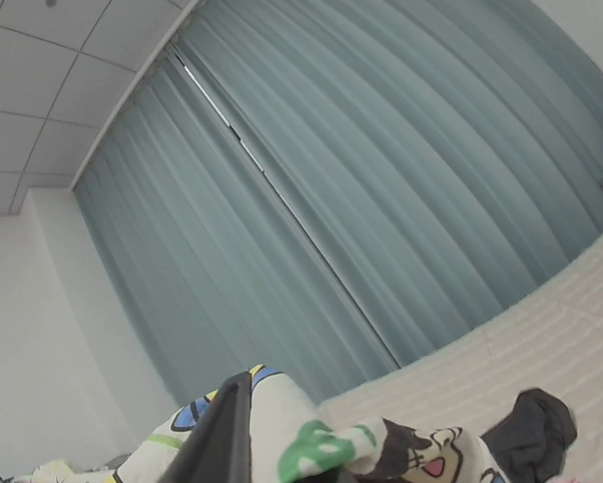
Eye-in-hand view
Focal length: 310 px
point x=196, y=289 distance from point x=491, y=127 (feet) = 6.2
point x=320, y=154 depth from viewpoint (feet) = 5.1
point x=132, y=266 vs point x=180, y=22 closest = point x=180, y=22
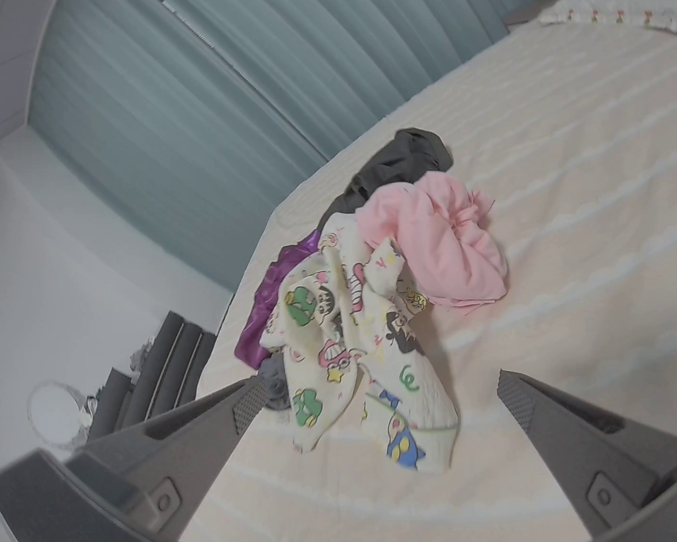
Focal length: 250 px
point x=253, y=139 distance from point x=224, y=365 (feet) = 4.1
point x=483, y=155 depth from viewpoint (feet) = 1.1
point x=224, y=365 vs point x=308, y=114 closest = point x=224, y=365
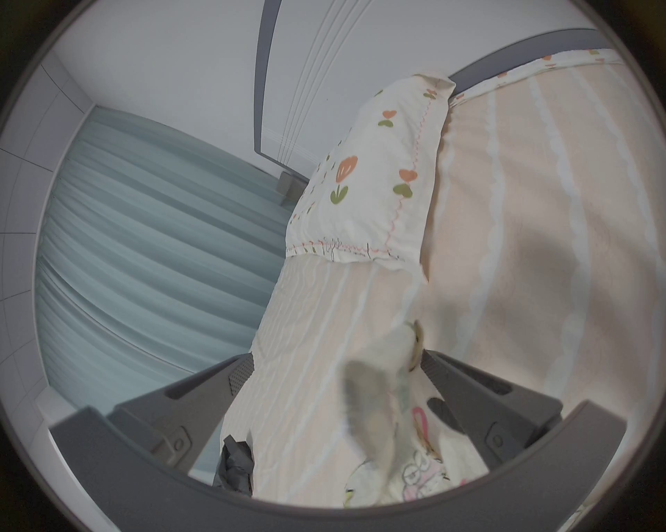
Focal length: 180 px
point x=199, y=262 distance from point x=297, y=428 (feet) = 4.1
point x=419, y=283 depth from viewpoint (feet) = 0.6
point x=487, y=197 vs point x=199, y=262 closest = point x=487, y=197
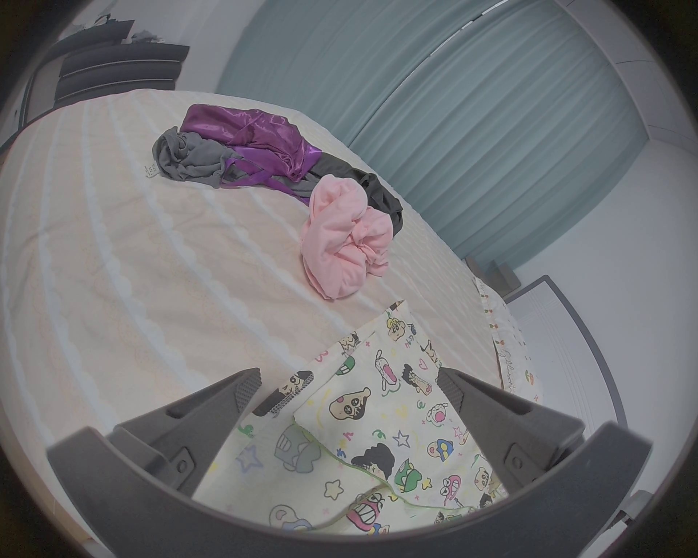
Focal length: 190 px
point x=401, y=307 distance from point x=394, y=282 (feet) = 0.3
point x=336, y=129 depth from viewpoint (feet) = 3.8
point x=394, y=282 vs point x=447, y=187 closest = point x=394, y=282
